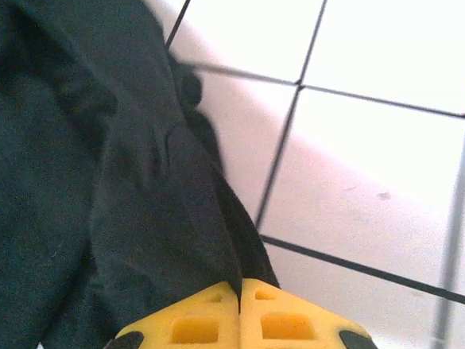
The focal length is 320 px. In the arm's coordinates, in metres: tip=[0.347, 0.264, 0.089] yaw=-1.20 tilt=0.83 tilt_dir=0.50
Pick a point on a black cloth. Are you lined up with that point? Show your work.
Black cloth: pixel (110, 215)
Where the gripper would land if lowered vertically: (258, 299)
Offset right in the picture ≈ -0.081 m
Offset up in the picture ≈ 0.045 m
Picture right, in the arm's axes = (cos(yaw), sin(yaw)) = (cos(-1.20), sin(-1.20)) = (0.362, -0.932)
Picture up, in the arm's axes = (-sin(yaw), cos(yaw)) = (0.932, 0.362)
Move = offset right · picture right + offset up · picture up = -0.081 · (0.362, -0.932) + 0.045 · (0.932, 0.362) = (0.013, 0.092) m
Goal = tip + move = (0.347, 0.264) + (0.013, 0.092) = (0.360, 0.356) m
Distance to move = √(0.013² + 0.092²) = 0.093 m
Lined up (within 0.02 m)? 0.093 ≥ 0.02, so no
